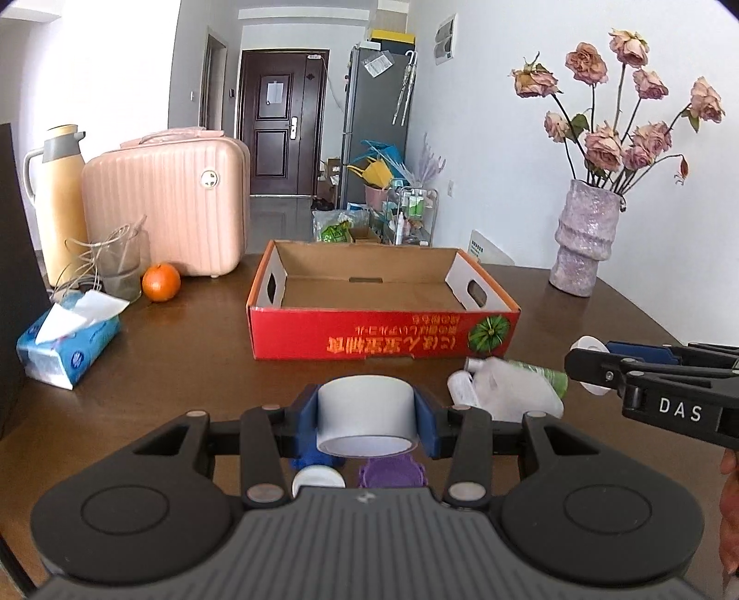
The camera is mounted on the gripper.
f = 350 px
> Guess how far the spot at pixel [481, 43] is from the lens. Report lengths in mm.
Looks like 1351 millimetres.
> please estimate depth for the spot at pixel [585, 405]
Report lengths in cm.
The spot at pixel [585, 405] sits about 36.0 centimetres away.
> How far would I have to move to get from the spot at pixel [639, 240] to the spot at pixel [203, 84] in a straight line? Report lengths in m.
roughly 3.841 metres
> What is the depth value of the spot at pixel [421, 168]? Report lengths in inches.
Maybe 95.6 inches.
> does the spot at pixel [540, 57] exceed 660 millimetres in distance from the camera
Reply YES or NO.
YES
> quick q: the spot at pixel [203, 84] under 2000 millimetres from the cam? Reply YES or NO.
NO
